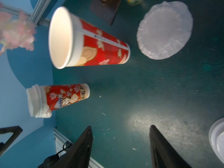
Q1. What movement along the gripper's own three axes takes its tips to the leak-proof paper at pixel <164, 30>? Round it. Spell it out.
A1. ten centimetres right / nine centimetres up / seventeen centimetres forward

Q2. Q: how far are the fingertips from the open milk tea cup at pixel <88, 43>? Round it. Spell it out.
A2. thirteen centimetres

